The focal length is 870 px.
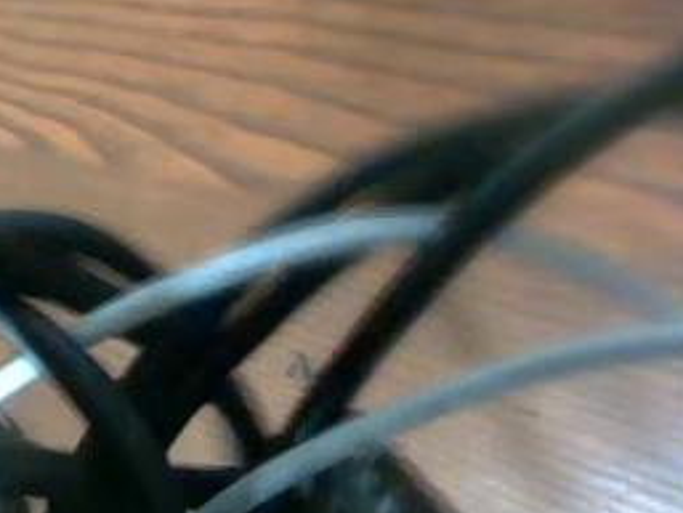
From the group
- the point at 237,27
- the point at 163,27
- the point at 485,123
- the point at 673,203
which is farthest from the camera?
the point at 163,27

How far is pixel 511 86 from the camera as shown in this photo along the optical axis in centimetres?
24.0

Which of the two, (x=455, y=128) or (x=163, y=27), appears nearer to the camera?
(x=455, y=128)

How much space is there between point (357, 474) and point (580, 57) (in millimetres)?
171

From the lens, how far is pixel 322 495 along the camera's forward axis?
87 mm

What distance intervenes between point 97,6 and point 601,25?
21.1 cm

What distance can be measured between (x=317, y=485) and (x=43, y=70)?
1.080 feet

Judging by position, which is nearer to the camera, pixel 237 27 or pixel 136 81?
pixel 237 27

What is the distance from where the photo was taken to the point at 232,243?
299 millimetres

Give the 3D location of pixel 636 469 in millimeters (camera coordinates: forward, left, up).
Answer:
(221, -66, -48)

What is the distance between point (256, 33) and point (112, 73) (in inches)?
3.14

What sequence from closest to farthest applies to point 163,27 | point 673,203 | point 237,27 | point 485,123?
point 673,203
point 485,123
point 237,27
point 163,27

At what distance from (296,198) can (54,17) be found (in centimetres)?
16.8

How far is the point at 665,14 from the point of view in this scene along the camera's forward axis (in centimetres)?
21.8

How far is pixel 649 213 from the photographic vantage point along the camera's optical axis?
0.722ft

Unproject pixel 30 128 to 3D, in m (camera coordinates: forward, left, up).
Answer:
(0.375, 0.142, 0.058)

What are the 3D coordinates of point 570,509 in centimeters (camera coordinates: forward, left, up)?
(23.0, -5.3, -6.1)

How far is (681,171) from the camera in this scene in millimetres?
216

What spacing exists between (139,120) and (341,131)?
0.321 feet

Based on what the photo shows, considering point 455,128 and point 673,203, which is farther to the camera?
point 455,128

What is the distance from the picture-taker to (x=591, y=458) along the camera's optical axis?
0.746 ft

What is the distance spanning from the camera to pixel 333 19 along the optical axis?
0.901ft

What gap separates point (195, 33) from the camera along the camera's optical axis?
1.024ft
